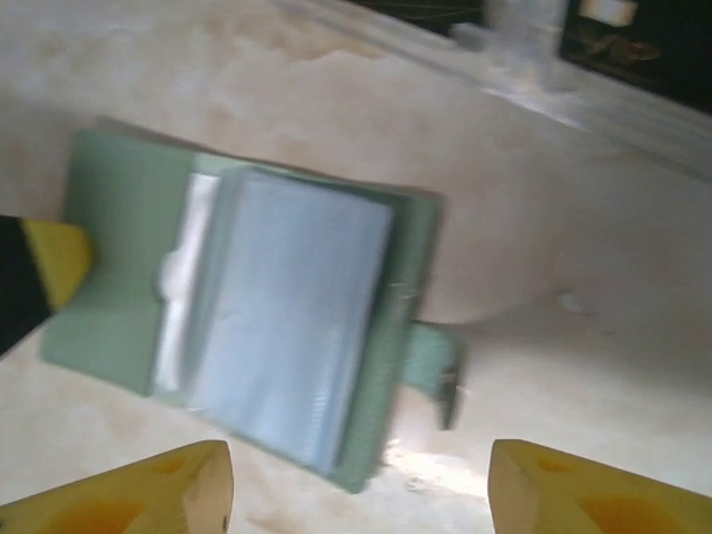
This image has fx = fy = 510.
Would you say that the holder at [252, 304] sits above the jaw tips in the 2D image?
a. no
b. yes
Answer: b.
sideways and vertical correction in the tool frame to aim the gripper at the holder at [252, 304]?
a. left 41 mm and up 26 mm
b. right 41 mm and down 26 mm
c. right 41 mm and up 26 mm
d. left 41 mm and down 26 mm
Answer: d.
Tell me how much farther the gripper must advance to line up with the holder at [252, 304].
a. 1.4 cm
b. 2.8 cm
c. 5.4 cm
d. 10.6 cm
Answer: d.
